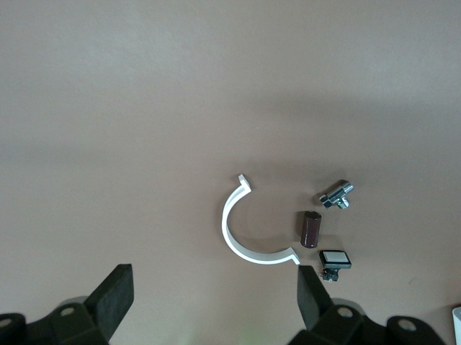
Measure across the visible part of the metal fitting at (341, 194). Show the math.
Real size ≈ 5.8 cm
Edge pixels: (326, 208), (352, 186)
Size in pixels = sqrt((352 - 326)^2 + (208 - 186)^2) = 34 px
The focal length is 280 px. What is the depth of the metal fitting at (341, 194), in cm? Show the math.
Distance from the camera = focal length * real size / size in pixels = 280 * 5.8 / 34 = 47.8 cm
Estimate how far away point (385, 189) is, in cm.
49.0
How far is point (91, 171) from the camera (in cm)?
48.0
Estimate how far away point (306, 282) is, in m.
0.13
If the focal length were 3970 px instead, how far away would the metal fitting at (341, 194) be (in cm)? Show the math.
Distance from the camera = focal length * real size / size in pixels = 3970 * 5.8 / 34 = 677.2 cm
